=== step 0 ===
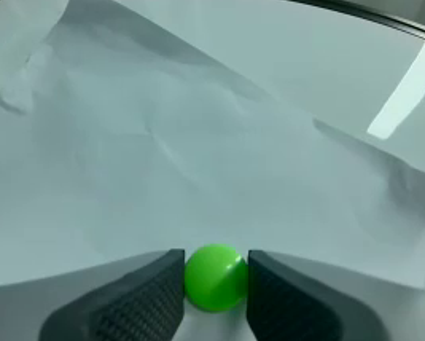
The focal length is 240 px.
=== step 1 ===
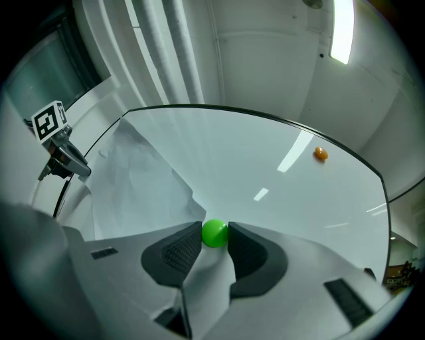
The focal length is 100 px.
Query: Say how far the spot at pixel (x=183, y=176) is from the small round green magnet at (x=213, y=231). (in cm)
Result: 9.1
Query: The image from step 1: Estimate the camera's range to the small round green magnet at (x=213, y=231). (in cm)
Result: 9.9
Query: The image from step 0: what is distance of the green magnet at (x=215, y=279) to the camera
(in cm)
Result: 11.8
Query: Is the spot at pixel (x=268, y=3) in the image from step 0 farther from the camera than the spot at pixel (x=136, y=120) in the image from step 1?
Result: no
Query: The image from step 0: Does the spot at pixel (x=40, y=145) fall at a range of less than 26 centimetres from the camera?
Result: yes
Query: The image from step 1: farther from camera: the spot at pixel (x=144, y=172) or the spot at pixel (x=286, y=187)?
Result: spot at pixel (x=144, y=172)
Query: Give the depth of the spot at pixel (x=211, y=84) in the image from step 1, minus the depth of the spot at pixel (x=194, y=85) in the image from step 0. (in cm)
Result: 103.6
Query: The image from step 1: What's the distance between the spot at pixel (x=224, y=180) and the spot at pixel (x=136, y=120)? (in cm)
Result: 42.5
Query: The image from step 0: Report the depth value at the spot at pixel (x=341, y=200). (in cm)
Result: 12.0
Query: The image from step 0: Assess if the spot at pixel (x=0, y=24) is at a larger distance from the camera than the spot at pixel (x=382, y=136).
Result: yes
